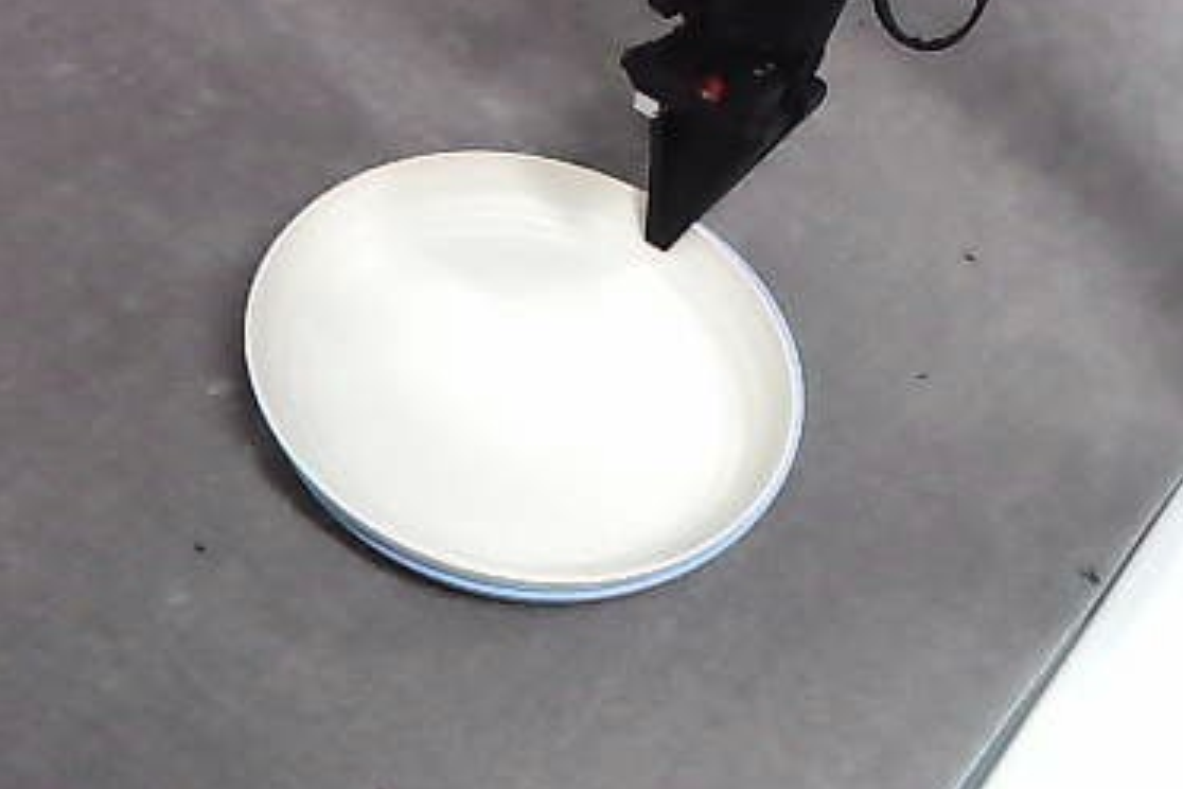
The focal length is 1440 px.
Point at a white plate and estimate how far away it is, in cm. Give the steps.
Pixel: (542, 405)
Edge pixels: (271, 251), (771, 502)
Size in the image = sqrt((771 - 271)**2 + (502 - 251)**2) = 559 px
Actual size ~ 20.7 cm
Depth = focal length * actual size / size in the image = 1440 * 20.7 / 559 = 53.3 cm
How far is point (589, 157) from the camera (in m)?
0.630
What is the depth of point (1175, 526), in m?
0.575
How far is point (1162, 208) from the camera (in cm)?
67.2
